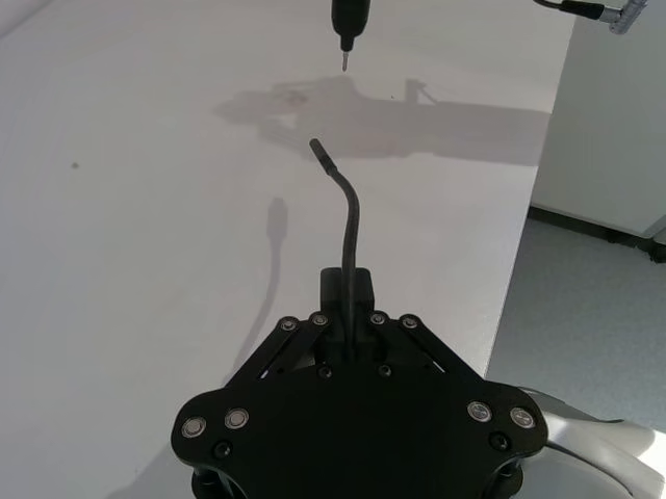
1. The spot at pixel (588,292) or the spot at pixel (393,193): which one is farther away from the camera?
The spot at pixel (588,292), it's more distant.
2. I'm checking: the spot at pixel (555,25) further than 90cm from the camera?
no
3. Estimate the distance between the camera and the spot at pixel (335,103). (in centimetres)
About 41.9cm from the camera.
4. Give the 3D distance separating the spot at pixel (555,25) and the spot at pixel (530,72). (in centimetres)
It's about 10.6cm.
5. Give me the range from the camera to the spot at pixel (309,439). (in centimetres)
9.8cm.
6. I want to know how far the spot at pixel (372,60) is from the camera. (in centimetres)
45.7cm or so.
